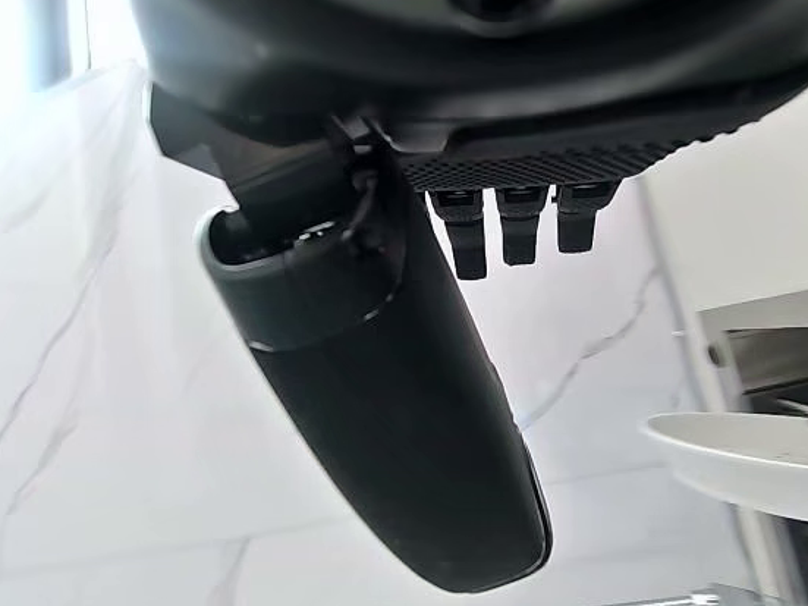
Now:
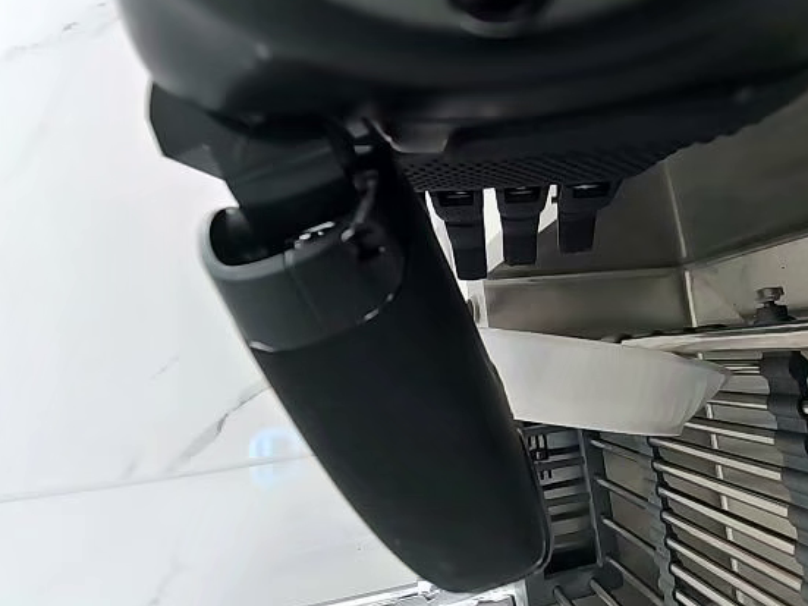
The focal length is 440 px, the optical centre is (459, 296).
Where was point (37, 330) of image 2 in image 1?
hidden
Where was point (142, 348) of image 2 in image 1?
hidden
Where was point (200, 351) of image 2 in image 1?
hidden
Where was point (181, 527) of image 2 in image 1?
hidden
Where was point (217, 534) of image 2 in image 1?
hidden
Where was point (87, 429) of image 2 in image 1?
hidden
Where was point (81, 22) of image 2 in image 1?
hidden
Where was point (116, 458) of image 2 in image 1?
hidden
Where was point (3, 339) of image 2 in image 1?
hidden
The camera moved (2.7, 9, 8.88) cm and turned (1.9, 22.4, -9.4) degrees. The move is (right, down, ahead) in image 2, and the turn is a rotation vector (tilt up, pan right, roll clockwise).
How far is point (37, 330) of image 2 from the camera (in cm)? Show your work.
In image 1: hidden, so can't triangulate
Depth by eye ~ 45.3 cm
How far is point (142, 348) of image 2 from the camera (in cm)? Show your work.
In image 1: hidden, so can't triangulate
Depth by eye ~ 46.5 cm
